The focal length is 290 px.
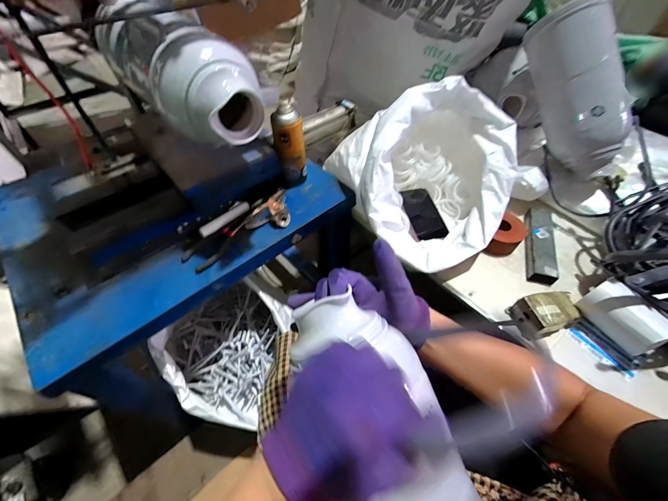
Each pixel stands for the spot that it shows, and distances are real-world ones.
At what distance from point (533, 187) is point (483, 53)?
1.591 ft

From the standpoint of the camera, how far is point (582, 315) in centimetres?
53.7

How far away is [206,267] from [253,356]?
0.863ft

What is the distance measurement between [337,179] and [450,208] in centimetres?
28.3

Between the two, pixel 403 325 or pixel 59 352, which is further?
pixel 59 352

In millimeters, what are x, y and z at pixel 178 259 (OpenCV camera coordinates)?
(-303, 17, 567)

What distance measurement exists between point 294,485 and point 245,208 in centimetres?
52.9

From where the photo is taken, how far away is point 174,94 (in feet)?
1.233

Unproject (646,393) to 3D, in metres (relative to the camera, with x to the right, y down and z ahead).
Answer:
(0.501, 0.230, 0.468)

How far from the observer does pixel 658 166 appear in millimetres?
724

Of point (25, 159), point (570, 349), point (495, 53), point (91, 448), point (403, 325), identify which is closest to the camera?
point (403, 325)

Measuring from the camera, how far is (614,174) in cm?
63.4

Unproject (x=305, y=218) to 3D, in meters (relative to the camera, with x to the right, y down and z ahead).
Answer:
(-0.062, -0.070, 0.631)

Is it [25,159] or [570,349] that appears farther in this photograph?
[25,159]

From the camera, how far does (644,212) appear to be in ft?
1.960

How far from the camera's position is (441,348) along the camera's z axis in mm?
361

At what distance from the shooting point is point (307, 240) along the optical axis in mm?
1114

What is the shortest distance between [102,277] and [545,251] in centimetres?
87.5

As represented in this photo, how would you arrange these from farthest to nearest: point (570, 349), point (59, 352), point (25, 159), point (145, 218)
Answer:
point (25, 159), point (145, 218), point (570, 349), point (59, 352)

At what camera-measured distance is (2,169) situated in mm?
1223

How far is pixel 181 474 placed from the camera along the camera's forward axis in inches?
29.71

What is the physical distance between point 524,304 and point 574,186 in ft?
1.462

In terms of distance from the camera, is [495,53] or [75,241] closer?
[75,241]
